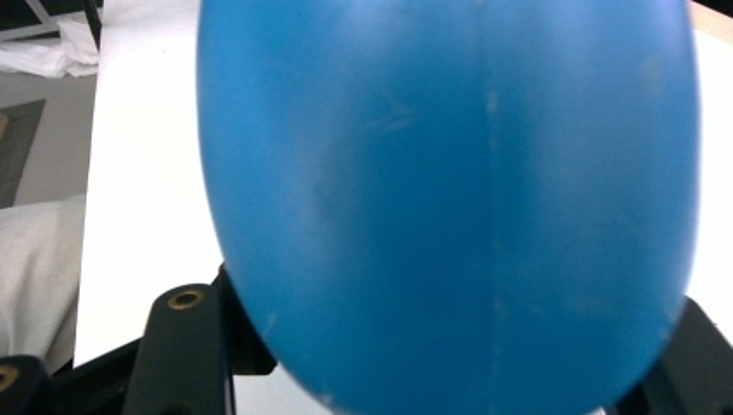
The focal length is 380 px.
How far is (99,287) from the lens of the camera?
202 mm

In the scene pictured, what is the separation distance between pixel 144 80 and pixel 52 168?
3.880 feet

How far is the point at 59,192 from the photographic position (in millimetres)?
1124

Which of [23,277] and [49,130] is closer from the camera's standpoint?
[23,277]

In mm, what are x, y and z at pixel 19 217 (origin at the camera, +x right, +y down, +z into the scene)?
(-356, 10, 384)

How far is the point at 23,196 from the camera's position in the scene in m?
1.12

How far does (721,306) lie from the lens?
178mm

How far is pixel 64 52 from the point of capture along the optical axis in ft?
4.97

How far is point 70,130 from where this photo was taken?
1306 millimetres

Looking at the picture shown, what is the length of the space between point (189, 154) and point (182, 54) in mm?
144

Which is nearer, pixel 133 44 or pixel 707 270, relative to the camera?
pixel 707 270

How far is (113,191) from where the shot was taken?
9.70 inches

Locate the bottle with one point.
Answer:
[450, 199]

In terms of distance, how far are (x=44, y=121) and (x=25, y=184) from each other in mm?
323

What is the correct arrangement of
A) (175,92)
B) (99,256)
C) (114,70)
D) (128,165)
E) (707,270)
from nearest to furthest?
1. (707,270)
2. (99,256)
3. (128,165)
4. (175,92)
5. (114,70)

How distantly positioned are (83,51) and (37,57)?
0.17 m

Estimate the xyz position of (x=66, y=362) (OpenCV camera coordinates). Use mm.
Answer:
(-313, 162, 390)

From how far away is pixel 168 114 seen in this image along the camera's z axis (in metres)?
0.29
